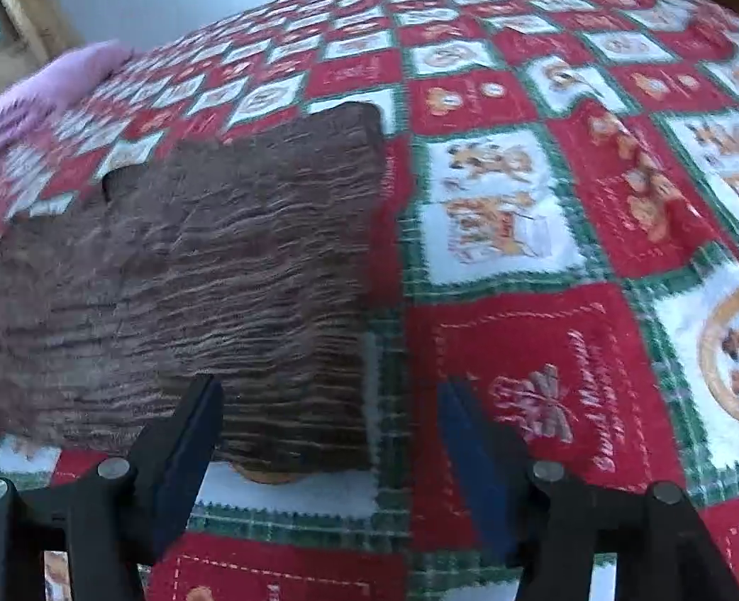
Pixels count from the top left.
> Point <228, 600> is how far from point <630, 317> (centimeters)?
around 18.0 cm
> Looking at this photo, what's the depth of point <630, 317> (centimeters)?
around 15.1 cm
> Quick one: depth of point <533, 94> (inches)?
around 11.2 in
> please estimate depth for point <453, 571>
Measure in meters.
around 0.112 m
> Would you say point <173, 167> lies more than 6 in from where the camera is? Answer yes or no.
yes
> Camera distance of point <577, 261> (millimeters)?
around 177 mm
